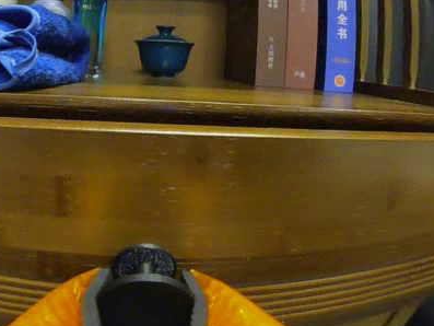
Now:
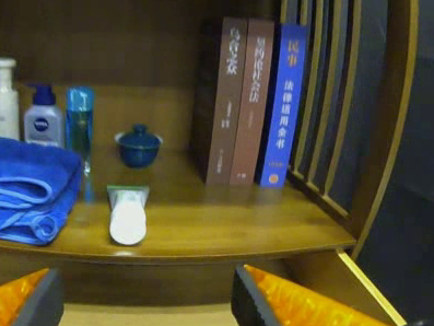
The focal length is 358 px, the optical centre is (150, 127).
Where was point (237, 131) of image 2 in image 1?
[289, 16]
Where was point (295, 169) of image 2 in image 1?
[364, 76]
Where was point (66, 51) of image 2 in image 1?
out of view
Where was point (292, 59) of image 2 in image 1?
out of view
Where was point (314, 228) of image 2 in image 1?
[417, 109]
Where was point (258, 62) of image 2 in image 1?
out of view
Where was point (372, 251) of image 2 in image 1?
hidden
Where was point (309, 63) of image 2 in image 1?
out of view
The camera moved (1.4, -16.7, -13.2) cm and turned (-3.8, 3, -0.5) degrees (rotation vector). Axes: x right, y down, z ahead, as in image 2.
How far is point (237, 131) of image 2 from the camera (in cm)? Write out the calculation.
Same point in image 1: (289, 16)
Lens distortion: too large to triangulate
Depth: about 48.7 cm
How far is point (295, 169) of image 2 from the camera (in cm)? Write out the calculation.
Same point in image 1: (364, 76)
Lens distortion: too large to triangulate
Depth: about 52.4 cm
